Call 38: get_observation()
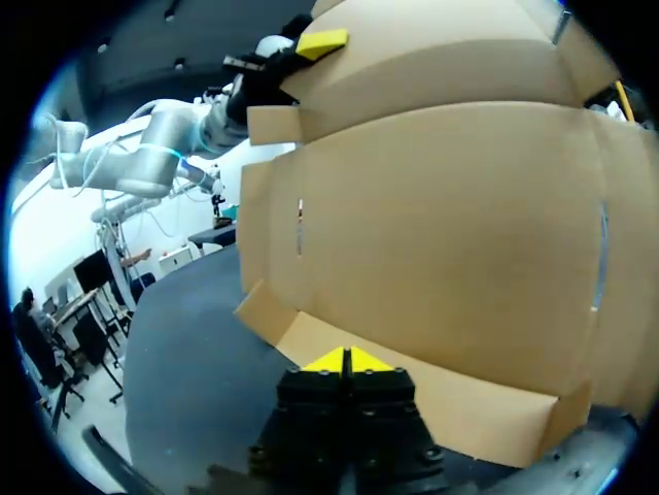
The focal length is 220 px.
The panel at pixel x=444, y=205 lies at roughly 3.4 inches from the camera.
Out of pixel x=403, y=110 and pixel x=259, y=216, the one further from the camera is pixel x=259, y=216.
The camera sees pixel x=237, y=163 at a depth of 106.1 inches.
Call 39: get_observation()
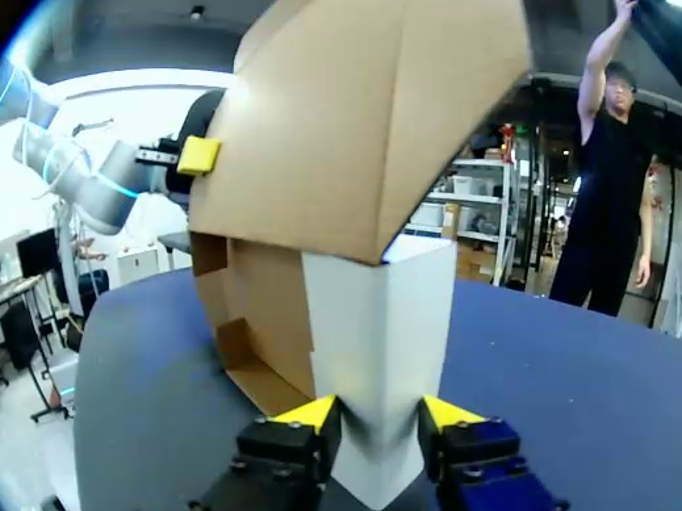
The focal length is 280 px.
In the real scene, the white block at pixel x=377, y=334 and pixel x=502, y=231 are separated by 100.9 inches, point to point.
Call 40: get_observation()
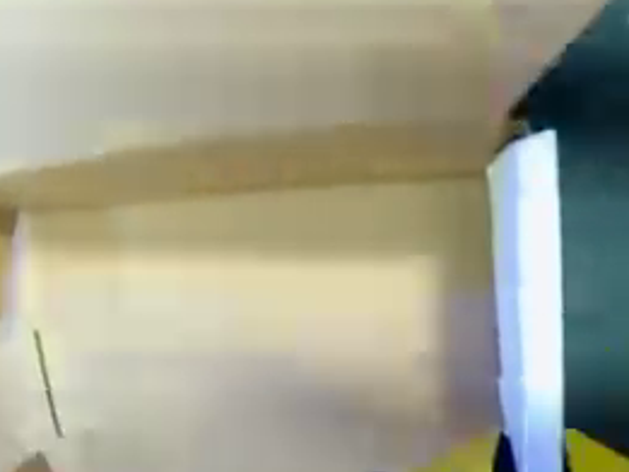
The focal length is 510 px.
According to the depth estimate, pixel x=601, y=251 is 3.7 inches from the camera.
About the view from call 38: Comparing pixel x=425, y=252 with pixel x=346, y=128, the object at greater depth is pixel x=346, y=128.
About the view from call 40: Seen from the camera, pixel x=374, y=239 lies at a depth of 4.6 inches.
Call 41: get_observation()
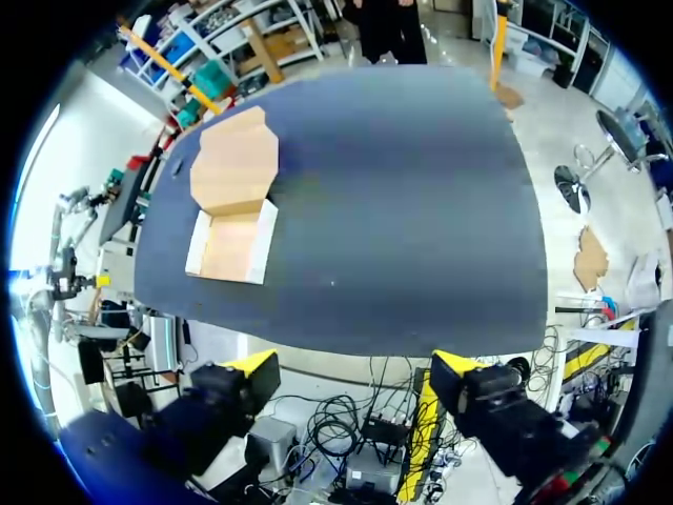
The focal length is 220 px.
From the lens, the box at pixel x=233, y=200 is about 14.1 inches away.
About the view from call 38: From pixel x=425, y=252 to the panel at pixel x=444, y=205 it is 0.9 inches.
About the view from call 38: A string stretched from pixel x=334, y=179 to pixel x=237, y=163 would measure 132.3 inches.
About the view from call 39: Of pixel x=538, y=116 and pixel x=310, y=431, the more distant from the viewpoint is pixel x=538, y=116.
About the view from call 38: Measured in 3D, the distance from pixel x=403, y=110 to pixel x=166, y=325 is 13.4 inches.
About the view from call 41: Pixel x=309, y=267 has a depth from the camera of 13.6 inches.
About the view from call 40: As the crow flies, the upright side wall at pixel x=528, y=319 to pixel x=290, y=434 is 3.3 inches.
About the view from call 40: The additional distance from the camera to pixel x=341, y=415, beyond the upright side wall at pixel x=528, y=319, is 2.2 inches.
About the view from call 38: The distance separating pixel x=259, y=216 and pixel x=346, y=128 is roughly 4.8 inches.
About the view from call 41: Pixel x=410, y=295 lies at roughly 11.9 inches from the camera.
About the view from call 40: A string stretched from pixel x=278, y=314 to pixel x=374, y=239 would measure 1.3 inches.
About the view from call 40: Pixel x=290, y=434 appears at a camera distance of 5.2 inches.
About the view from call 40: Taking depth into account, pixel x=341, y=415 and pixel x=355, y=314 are 1.1 inches apart.
